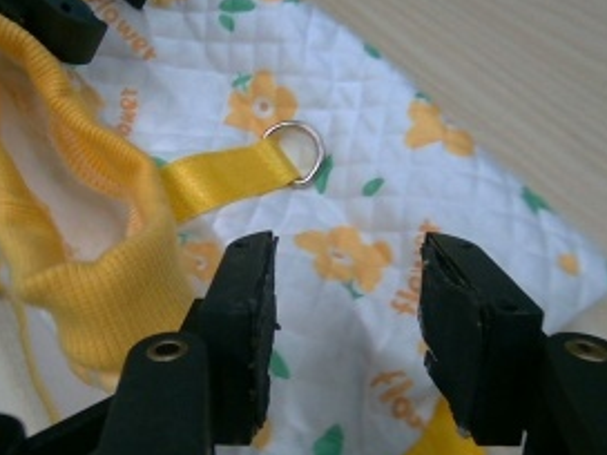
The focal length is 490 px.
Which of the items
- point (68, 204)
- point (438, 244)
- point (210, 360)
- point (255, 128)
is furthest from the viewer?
point (255, 128)

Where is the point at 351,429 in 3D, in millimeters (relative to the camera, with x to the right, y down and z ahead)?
(12, 50, 119)

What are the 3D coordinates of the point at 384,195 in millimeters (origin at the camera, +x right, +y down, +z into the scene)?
(26, -10, 154)

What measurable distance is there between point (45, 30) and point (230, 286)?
12.8 centimetres

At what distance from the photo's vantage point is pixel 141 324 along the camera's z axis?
0.314 feet

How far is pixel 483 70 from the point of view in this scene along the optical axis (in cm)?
22.3

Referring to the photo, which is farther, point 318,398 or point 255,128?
point 255,128

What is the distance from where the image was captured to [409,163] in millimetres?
156

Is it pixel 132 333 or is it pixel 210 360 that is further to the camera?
pixel 132 333

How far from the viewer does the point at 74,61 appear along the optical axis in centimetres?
16.2

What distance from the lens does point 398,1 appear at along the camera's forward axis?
250 millimetres

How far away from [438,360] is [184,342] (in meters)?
0.047

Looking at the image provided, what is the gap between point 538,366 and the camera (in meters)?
0.068

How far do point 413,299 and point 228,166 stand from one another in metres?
0.076

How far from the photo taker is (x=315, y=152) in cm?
16.9

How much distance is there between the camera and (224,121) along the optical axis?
17.9 cm

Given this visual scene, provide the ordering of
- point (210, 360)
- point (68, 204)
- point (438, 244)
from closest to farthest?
1. point (210, 360)
2. point (438, 244)
3. point (68, 204)

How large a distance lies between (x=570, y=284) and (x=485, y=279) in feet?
0.254

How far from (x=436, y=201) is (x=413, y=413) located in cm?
6.6

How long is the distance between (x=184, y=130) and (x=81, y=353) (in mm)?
103

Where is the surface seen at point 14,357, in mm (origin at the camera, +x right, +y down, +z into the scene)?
(-97, 44, 162)

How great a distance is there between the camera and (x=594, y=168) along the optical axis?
7.59 inches
